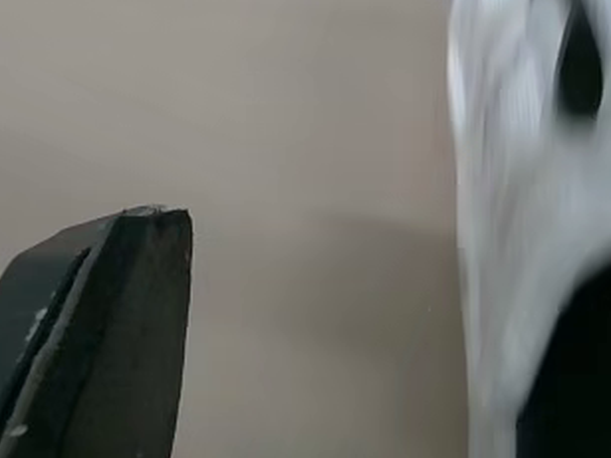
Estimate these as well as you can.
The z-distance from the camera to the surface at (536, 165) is 4 inches.
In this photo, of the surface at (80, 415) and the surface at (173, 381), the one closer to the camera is the surface at (80, 415).
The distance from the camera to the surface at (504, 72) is 4 inches.
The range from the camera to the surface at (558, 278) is 3 inches.
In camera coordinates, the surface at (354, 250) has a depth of 5 inches.
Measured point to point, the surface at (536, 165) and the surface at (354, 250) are 2 inches apart.
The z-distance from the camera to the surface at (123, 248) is 3 inches.
